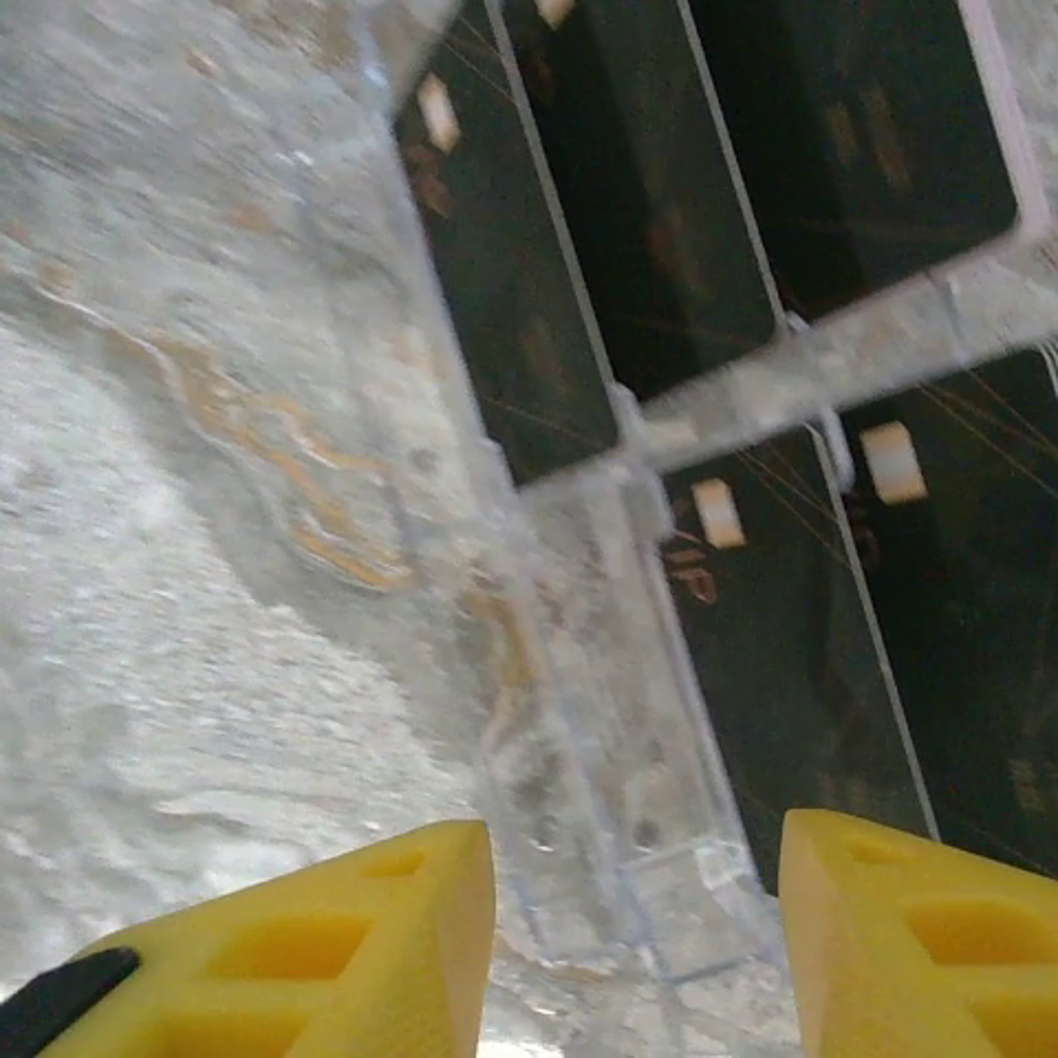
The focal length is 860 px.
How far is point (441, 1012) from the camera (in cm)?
7.3
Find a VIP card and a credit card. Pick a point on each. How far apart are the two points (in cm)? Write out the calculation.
VIP card: pixel (501, 247), depth ≈ 16.1 cm
Credit card: pixel (629, 120), depth ≈ 14.1 cm
Difference across the image ≈ 2.8 cm
Depth difference = 16.1 − 14.1 = 2.0 cm
Straight-line distance = √(difference across the image² + depth difference²) = √(2.8² + 2.0²) = 3.4 cm
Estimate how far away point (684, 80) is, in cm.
13.4
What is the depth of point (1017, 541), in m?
0.116
